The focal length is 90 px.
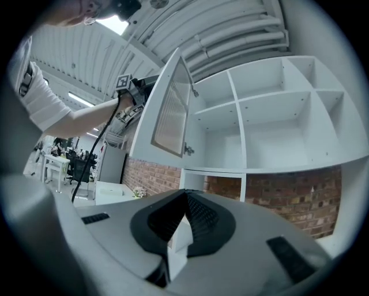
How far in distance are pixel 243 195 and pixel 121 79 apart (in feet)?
2.01

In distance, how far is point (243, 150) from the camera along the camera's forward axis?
28.1cm

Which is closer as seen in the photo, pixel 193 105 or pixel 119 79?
pixel 119 79

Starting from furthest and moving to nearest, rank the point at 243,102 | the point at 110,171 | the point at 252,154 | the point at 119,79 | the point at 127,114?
the point at 127,114
the point at 110,171
the point at 252,154
the point at 243,102
the point at 119,79

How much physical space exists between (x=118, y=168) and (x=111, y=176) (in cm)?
25.7

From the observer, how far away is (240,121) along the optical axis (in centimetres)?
31.5

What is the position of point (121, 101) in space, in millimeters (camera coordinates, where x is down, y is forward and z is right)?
(-180, 279, -252)

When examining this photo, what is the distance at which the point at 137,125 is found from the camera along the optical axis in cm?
221.4

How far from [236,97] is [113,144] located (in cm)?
404.6

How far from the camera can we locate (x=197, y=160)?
21.45 inches

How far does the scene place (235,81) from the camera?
1.642 ft

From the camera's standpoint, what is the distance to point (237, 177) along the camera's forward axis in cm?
28.1

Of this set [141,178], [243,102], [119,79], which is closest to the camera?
[119,79]

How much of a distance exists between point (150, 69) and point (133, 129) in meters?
1.62

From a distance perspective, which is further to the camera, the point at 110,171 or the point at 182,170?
the point at 110,171

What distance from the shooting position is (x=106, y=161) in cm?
165.9

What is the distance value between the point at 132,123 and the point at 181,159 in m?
2.97

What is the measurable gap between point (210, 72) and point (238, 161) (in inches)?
49.81

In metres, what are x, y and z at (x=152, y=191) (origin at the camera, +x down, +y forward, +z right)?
(0.578, 1.011, -0.419)

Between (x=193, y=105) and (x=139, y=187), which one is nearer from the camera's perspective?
(x=193, y=105)

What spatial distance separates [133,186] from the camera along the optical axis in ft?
4.51

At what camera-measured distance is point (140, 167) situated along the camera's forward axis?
1.38 meters

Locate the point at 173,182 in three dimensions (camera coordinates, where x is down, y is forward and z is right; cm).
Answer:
(36.9, 84.5, -11.4)
